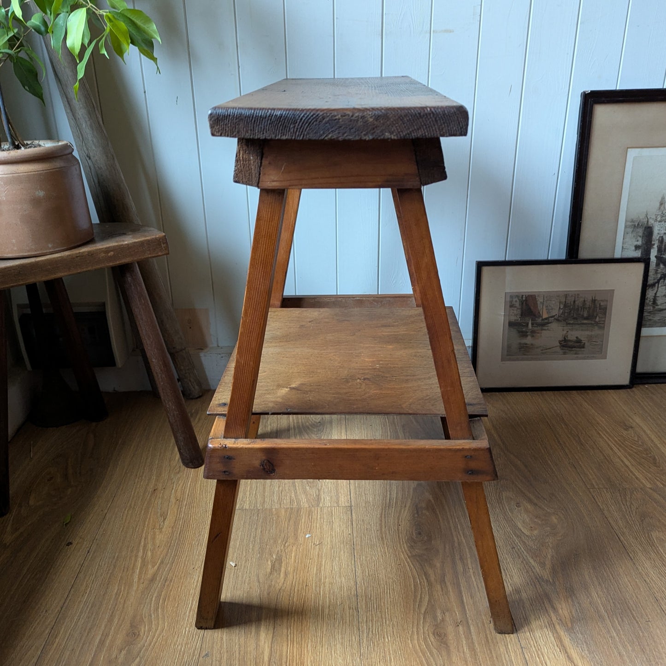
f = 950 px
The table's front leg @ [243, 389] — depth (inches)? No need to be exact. 38
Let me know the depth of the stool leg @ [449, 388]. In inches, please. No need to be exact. 38
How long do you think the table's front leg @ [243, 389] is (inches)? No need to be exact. 18
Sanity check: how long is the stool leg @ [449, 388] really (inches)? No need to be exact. 18
